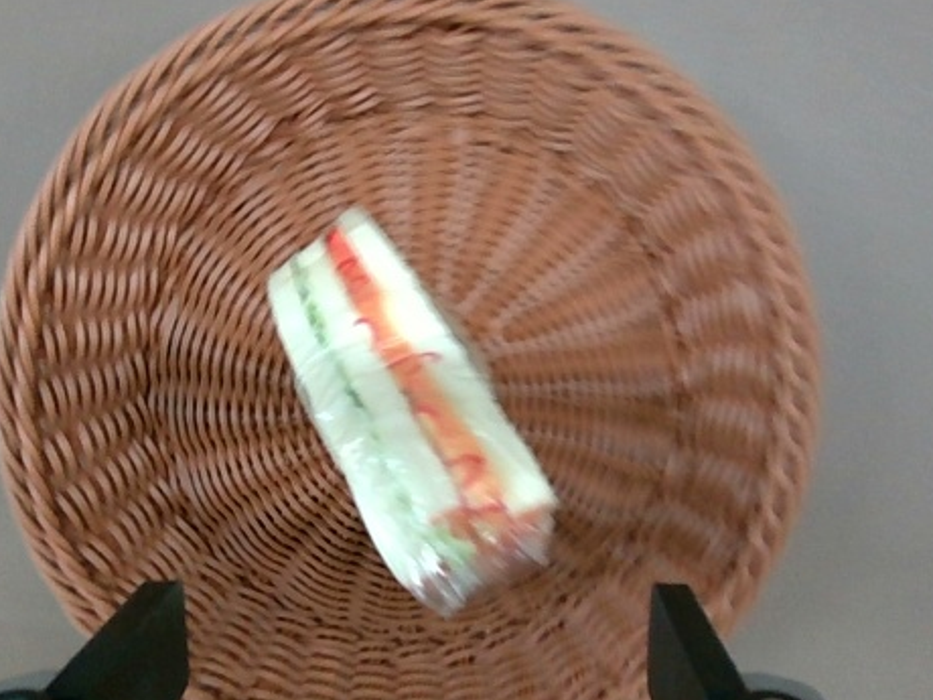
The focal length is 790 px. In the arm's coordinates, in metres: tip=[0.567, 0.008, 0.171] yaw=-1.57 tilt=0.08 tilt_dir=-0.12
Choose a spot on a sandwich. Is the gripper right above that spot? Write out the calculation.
Sandwich: at (412, 416)
Going straight down, the gripper lands at: (432, 532)
Offset right in the picture: about -0.007 m
Offset up in the picture: about 0.026 m
Picture right, in the arm's axes = (cos(yaw), sin(yaw)) = (cos(-1.57), sin(-1.57)) = (0.001, -1.000)
Picture up, in the arm's axes = (-sin(yaw), cos(yaw)) = (1.000, 0.001)
Move = offset right * picture right + offset up * picture up = -0.007 * (0.001, -1.000) + 0.026 * (1.000, 0.001) = (0.026, 0.007) m
Target = tip + move = (0.567, 0.008) + (0.026, 0.007) = (0.593, 0.015) m
Length of the move = sqrt(0.026^2 + 0.007^2) = 0.027 m
Lined up (within 0.02 m)? 0.027 >= 0.02, so no
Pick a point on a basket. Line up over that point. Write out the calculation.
Basket: at (639, 252)
Going straight down, the gripper lands at: (432, 532)
Offset right in the picture: about 0.078 m
Offset up in the picture: about 0.075 m
Picture right, in the arm's axes = (cos(yaw), sin(yaw)) = (cos(-1.57), sin(-1.57)) = (0.001, -1.000)
Picture up, in the arm's axes = (-sin(yaw), cos(yaw)) = (1.000, 0.001)
Move = offset right * picture right + offset up * picture up = 0.078 * (0.001, -1.000) + 0.075 * (1.000, 0.001) = (0.075, -0.078) m
Target = tip + move = (0.567, 0.008) + (0.075, -0.078) = (0.642, -0.070) m
Length of the move = sqrt(0.075^2 + (-0.078)^2) = 0.108 m
Lined up already (within 0.02 m)? 0.108 >= 0.02, so no
